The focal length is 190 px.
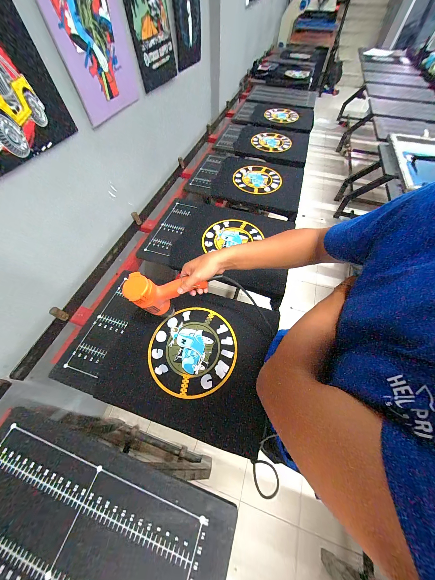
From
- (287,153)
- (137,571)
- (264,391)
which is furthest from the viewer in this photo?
(287,153)

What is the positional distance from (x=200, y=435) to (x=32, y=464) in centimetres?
38.9

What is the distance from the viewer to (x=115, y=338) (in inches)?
23.61

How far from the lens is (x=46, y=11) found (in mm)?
475

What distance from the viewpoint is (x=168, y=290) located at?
18.79 inches

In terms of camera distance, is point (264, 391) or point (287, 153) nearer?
point (264, 391)

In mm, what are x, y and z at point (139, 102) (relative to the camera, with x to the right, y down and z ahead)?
(-375, -906, 924)

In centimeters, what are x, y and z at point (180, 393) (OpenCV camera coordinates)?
(-10.2, 28.2, 52.1)

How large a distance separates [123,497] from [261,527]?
109.1cm

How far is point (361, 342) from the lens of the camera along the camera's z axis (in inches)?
10.51

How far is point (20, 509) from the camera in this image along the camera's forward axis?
1.355 feet

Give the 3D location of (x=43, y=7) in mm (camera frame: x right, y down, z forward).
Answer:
(-426, -694, 470)

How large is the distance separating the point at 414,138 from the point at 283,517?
2619mm

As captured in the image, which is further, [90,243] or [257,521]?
[257,521]

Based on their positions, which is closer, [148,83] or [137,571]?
[137,571]

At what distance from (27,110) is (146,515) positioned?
3.259ft

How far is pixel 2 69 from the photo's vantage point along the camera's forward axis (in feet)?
1.405

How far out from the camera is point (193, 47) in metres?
1.080

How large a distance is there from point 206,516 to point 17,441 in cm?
47.1

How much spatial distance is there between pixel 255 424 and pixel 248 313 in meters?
0.309

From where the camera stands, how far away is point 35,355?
1.879 ft

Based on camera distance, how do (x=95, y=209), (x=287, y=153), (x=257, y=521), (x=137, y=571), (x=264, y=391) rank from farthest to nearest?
(x=287, y=153) > (x=257, y=521) > (x=95, y=209) > (x=137, y=571) > (x=264, y=391)

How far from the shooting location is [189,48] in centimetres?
106.1
